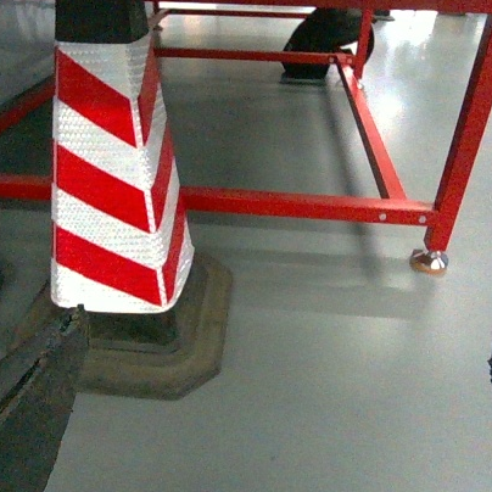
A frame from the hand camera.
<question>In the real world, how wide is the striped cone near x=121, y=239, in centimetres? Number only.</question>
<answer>19.7</answer>
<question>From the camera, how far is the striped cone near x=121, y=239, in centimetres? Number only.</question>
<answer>73.3</answer>
